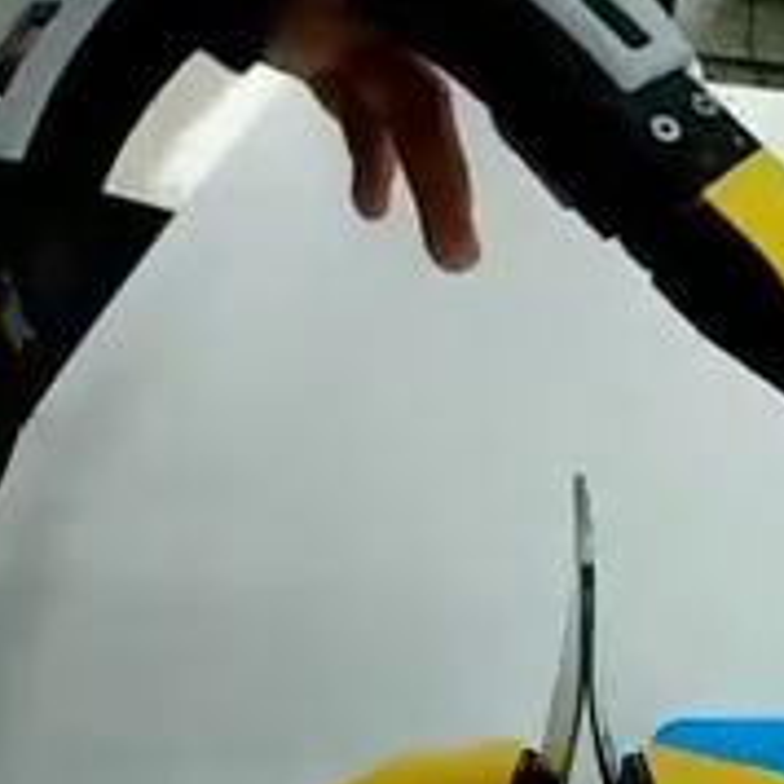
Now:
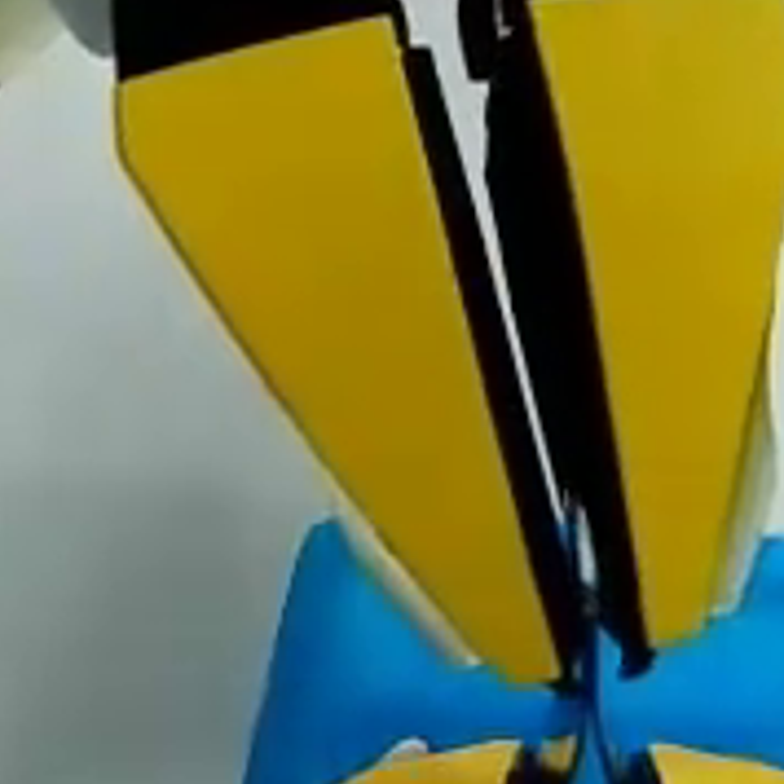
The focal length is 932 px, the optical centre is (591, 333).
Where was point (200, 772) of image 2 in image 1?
out of view
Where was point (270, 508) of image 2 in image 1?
[527, 689]
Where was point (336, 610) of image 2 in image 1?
out of view
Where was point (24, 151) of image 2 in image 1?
[200, 320]
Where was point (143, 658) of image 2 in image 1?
out of view
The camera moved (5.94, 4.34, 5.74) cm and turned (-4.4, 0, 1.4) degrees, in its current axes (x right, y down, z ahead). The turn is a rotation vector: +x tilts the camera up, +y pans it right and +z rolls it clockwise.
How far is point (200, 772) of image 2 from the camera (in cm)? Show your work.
Match in image 1: out of view, so can't triangulate
Estimated depth ≈ 15.7 cm
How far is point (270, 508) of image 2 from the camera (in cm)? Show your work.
Match in image 1: (527, 689)
Lens distortion: too large to triangulate
Estimated depth ≈ 20.9 cm
